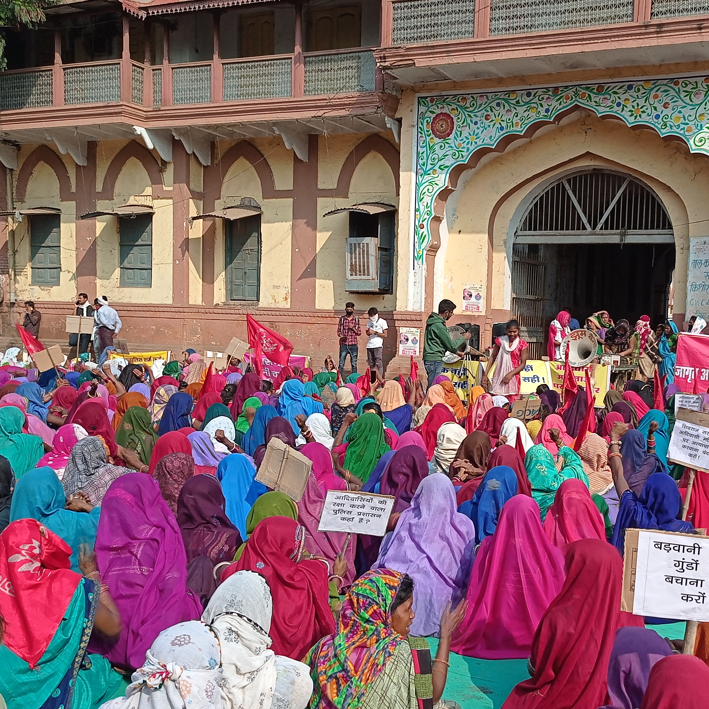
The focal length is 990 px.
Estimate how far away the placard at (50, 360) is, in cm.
1030.0
